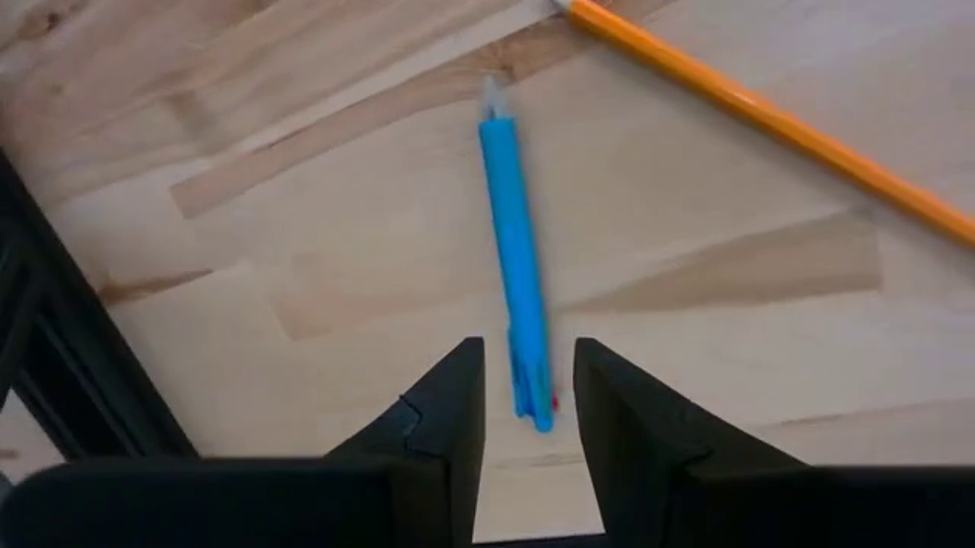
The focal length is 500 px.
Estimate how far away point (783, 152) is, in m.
0.165
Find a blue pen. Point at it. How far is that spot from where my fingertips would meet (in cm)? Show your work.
Where the fingertips would meet: pixel (536, 364), depth: about 11.0 cm
Blue pen: pixel (515, 256), depth: about 19.1 cm
Forward = object depth - fingertip depth = 19.1 - 11.0 = 8.1 cm
Right of the fingertips: about -0.1 cm
Down from the fingertips: about -2.7 cm
Straight-line distance = sqrt(forward^2 + right^2 + down^2) = sqrt(8.1^2 + (-0.1)^2 + (-2.7)^2) = 8.5 cm
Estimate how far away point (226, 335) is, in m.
0.254
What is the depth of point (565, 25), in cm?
16.5
